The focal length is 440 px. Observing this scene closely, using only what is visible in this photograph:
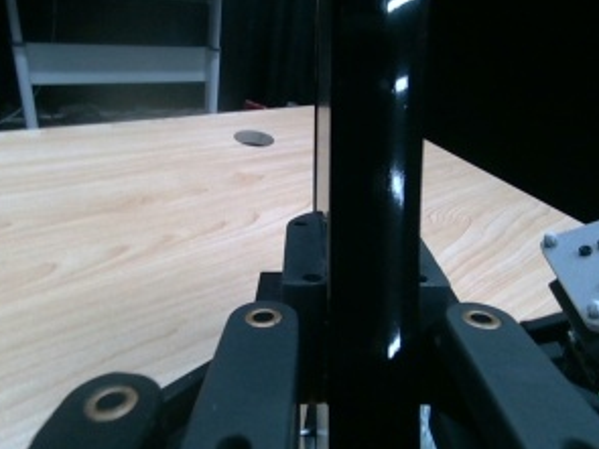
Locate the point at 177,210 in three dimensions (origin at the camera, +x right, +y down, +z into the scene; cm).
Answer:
(-10.7, -1.3, 38.8)

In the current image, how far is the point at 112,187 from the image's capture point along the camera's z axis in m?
0.399

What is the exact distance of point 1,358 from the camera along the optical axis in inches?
9.44

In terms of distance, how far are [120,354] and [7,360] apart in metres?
0.058

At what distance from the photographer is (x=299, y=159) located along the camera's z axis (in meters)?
0.517

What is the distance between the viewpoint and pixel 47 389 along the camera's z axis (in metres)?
0.230

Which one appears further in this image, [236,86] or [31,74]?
[236,86]

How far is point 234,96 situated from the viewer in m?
2.135

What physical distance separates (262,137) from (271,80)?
176.0cm

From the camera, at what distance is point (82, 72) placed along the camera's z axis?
1650mm

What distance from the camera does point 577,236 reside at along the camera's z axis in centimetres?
18.1

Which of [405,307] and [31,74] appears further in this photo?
[31,74]

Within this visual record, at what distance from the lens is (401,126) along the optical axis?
6.2 cm

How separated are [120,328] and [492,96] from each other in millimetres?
811

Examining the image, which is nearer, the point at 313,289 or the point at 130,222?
the point at 313,289

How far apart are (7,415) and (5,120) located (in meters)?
1.813

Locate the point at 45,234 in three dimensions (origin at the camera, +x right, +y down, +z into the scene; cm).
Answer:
(-19.1, 0.8, 33.1)

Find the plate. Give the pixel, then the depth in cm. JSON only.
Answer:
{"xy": [374, 183], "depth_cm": 6.3}
